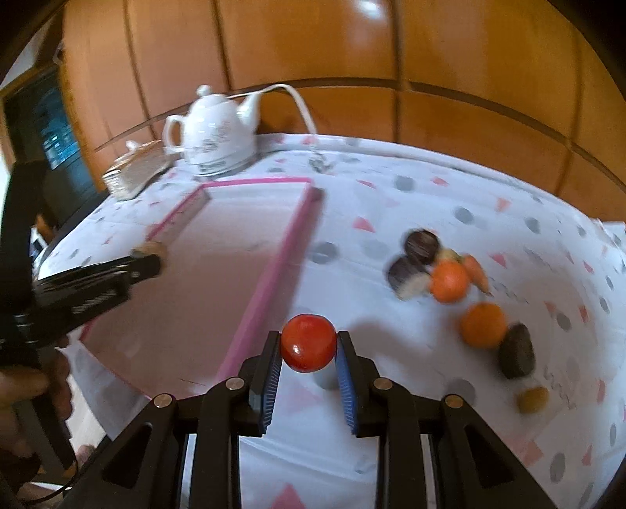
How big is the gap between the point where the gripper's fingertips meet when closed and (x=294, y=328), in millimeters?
19

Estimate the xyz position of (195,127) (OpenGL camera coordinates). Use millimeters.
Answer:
(-213, 274, -356)

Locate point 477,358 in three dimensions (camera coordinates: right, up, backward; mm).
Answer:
(143, -71, -156)

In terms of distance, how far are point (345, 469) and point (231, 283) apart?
0.628 feet

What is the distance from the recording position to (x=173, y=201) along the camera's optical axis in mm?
393

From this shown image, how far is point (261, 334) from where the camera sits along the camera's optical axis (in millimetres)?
190

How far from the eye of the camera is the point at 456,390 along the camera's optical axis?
142mm

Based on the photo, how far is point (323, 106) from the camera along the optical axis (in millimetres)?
405

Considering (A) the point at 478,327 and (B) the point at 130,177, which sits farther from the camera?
(B) the point at 130,177

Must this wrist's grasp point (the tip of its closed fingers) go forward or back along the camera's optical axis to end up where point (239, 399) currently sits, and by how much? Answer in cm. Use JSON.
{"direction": "back", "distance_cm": 5.8}

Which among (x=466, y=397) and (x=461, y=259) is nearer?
(x=466, y=397)

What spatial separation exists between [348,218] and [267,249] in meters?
0.11

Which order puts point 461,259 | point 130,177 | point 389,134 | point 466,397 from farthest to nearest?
point 130,177 > point 389,134 > point 461,259 > point 466,397

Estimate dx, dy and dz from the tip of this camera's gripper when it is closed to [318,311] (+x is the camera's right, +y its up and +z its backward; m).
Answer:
(0.008, 0.004, -0.073)

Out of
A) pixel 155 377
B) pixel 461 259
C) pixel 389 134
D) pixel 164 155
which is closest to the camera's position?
pixel 155 377

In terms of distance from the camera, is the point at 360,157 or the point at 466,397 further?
the point at 360,157

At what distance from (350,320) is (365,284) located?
0.04 m

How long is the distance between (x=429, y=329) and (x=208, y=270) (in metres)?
0.23

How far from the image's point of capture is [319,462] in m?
0.12

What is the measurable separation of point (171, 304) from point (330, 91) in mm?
460

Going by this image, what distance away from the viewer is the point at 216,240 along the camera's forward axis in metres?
0.28

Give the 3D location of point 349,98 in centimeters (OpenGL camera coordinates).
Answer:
(8.1, 34.2, -37.3)

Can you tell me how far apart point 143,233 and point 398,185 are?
42.0cm

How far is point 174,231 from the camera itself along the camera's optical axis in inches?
12.03

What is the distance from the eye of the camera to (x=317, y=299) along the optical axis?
8.30 inches

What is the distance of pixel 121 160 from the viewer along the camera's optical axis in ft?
1.43

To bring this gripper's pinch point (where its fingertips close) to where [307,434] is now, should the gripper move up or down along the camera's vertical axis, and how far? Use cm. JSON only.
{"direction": "down", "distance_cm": 7.1}
